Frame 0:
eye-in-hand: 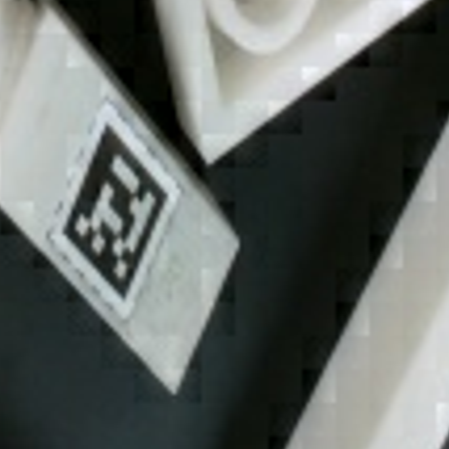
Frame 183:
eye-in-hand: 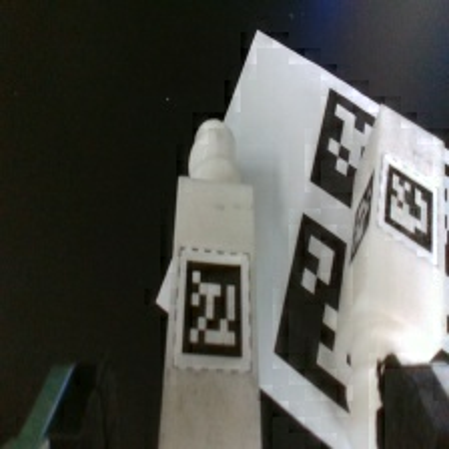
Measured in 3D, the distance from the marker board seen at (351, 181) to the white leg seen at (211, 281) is 10.1 cm.
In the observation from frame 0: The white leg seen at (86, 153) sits 16.1 cm from the camera.
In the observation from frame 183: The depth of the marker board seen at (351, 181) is 17.4 cm.
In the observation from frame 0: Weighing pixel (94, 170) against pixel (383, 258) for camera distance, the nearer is pixel (94, 170).
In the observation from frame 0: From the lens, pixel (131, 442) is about 20.9 cm away.
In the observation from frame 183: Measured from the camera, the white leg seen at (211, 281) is 11.0 cm away.
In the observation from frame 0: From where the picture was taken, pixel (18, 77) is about 15.4 cm away.
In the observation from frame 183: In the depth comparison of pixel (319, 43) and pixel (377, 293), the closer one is pixel (377, 293).
